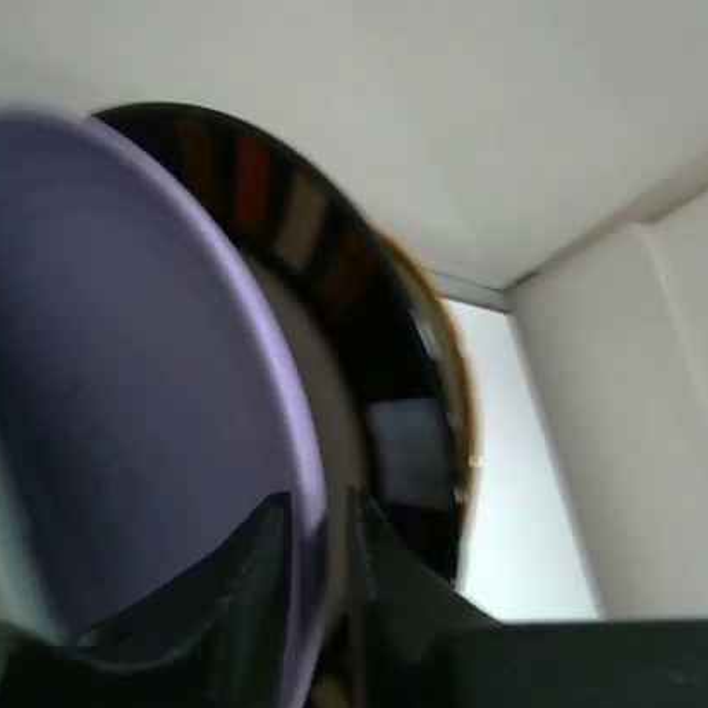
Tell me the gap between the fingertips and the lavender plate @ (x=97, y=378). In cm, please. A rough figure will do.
7
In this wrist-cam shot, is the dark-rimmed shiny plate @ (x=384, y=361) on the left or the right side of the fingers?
right
